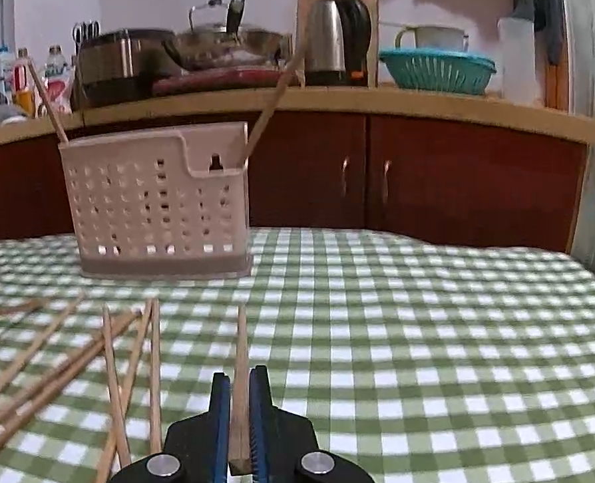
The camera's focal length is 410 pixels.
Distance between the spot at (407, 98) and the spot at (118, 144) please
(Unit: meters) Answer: 0.459
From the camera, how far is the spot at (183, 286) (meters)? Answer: 0.384
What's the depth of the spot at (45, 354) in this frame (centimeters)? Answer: 26.5
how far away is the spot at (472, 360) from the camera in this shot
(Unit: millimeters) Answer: 273
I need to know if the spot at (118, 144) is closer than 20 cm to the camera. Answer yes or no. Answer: No
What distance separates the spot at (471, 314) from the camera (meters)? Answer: 0.338
